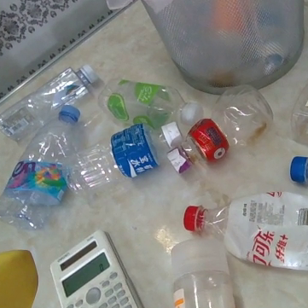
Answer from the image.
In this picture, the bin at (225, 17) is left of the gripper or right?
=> right
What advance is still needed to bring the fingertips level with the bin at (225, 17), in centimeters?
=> 35 cm
